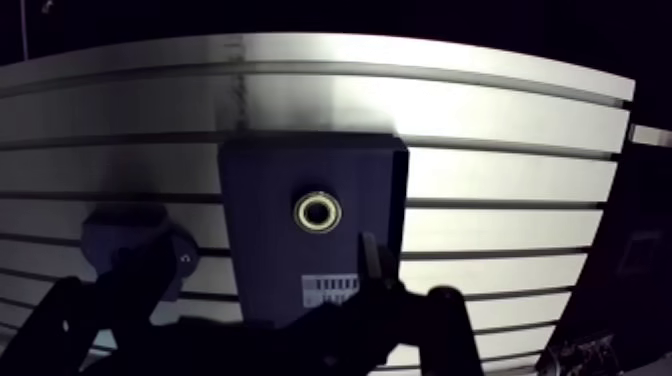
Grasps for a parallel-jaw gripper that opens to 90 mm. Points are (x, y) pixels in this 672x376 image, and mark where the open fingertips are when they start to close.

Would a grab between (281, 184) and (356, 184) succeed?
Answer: No

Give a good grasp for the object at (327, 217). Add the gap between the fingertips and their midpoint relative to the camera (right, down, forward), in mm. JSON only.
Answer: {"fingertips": [[281, 207], [354, 209]], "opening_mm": 53, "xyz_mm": [-10, 7, 283]}

